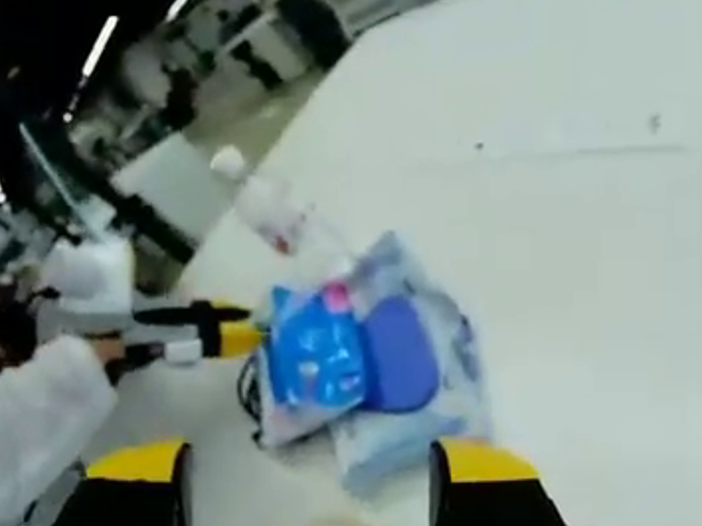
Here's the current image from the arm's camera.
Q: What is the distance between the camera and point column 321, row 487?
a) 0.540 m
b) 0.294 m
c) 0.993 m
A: b
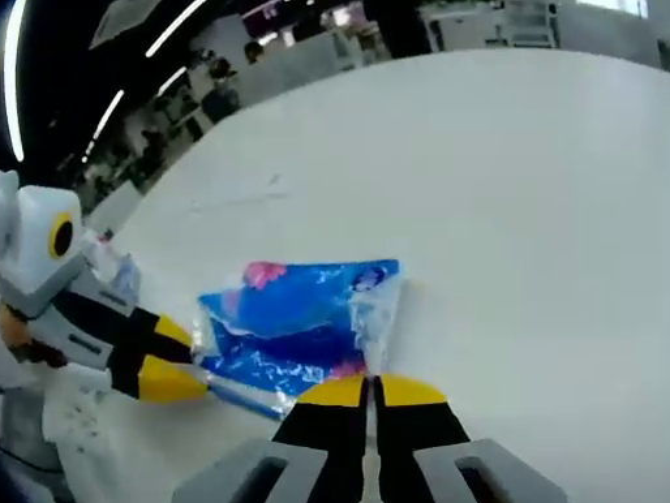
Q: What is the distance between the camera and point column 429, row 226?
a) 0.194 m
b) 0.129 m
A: a
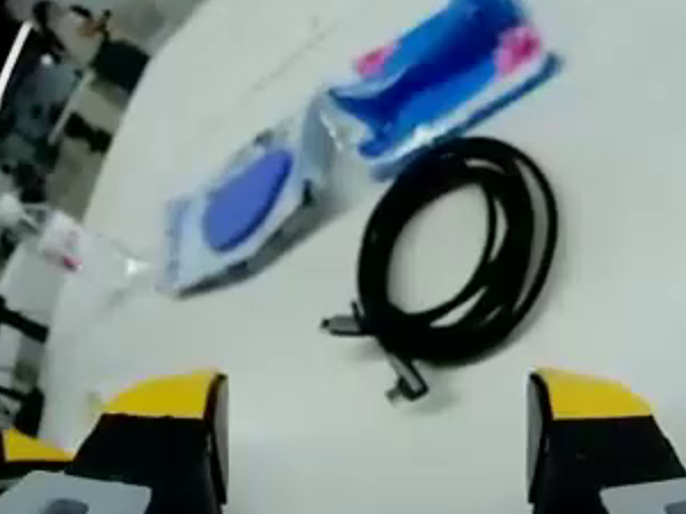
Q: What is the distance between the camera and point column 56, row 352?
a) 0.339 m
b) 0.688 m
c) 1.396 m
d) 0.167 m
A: b
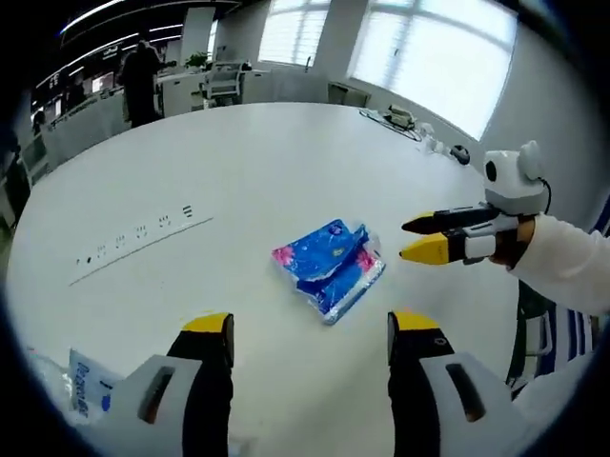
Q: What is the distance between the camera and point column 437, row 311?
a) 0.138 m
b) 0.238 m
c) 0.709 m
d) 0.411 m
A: b
